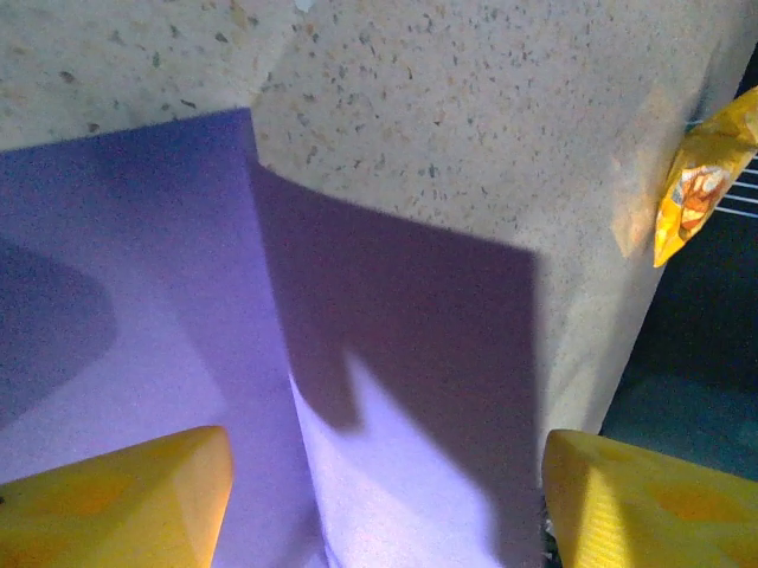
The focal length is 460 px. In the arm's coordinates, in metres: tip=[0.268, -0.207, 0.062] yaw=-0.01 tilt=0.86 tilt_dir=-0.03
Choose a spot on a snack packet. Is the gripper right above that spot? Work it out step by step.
Snack packet: pixel (714, 153)
Where the gripper would land: (237, 350)
Error right in the image ≈ 0.433 m
Error up in the image ≈ -0.013 m, ignoring height (the point only appears above the landing spot because of the viewpoint)
Image right, in the arm's axes = (cos(yaw), sin(yaw)) = (cos(-0.01), sin(-0.01)) = (1.000, -0.010)
Image up, in the arm's axes = (-sin(yaw), cos(yaw)) = (0.010, 1.000)
Move = error right * image right + error up * image up = 0.433 * (1.000, -0.010) + (-0.013) * (0.010, 1.000) = (0.433, -0.017) m
Target = tip + move = (0.268, -0.207) + (0.433, -0.017) = (0.701, -0.224) m
Distance to move = sqrt(0.433^2 + (-0.017)^2) = 0.433 m
Lined up (within 0.02 m)? 0.433 >= 0.02, so no
